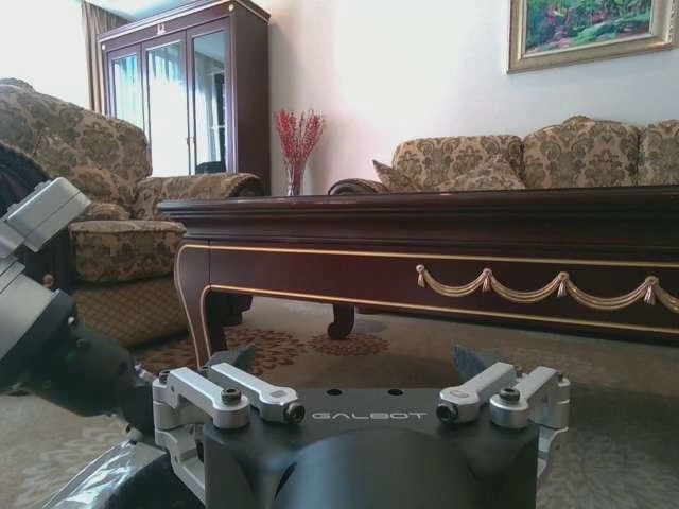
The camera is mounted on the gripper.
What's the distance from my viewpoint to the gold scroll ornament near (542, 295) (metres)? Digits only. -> 0.64
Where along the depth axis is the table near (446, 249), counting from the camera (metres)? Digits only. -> 0.71
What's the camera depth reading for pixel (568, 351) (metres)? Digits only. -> 1.47
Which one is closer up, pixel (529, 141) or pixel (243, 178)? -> pixel (243, 178)
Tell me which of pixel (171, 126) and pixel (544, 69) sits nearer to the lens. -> pixel (544, 69)
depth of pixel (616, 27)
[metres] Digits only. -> 2.25
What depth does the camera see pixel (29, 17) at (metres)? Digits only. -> 3.34
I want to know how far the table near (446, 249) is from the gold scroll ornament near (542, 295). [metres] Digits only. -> 0.16
